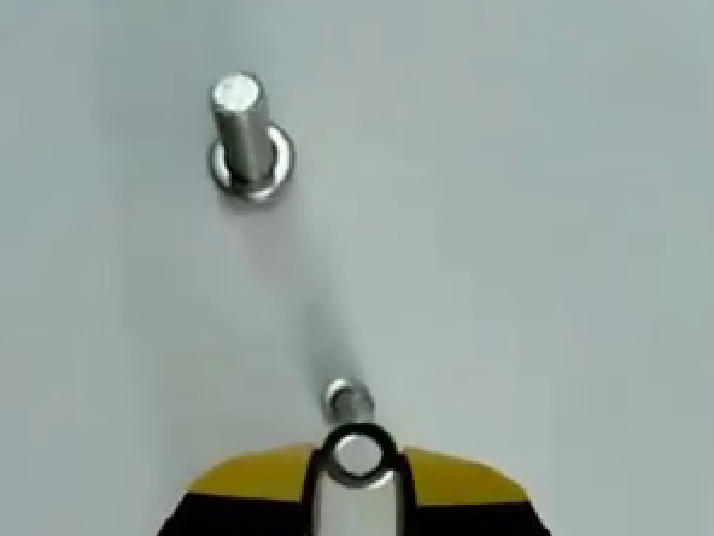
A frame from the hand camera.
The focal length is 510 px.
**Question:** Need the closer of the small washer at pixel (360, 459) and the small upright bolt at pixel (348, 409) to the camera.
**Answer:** Closer: the small washer

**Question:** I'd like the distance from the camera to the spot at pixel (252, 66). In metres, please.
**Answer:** It's about 0.236m away.

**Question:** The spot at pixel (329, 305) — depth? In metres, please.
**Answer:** I'd say 0.209m.

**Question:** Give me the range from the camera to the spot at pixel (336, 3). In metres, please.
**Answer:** I'd estimate 0.252m.

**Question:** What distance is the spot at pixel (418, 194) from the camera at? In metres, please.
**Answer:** 0.226m or so.

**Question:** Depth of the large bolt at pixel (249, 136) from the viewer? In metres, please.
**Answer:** 0.168m from the camera.

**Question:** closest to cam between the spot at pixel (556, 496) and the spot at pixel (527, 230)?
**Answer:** The closer one is the spot at pixel (556, 496).

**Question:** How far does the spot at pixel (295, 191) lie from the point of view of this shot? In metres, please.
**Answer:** 0.221m, roughly.

